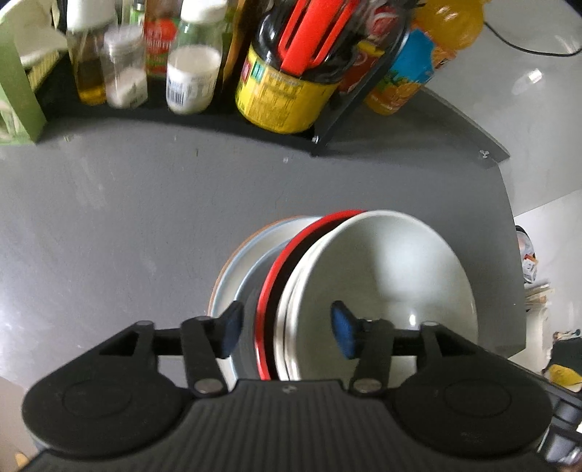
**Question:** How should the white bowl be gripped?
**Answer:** Gently, by its rim.

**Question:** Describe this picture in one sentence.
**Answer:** A black gripper is at a tilted stack of bowls, white and red, on a grey table with bottles and jars along the back.

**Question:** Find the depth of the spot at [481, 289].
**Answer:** 38.9 cm

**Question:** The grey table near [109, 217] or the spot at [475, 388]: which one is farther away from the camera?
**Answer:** the grey table near [109, 217]

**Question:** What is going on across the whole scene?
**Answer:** A black two-fingered gripper reaches in from the bottom of the view toward white and red bowls tipped on their side on a grey surface. Behind them, a dark rack or tray holds small bottles, jars and a yellow container. An orange bottle with a blue label stands near the top right.

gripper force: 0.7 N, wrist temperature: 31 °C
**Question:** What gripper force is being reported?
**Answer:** The gripper force is 0.7 N.

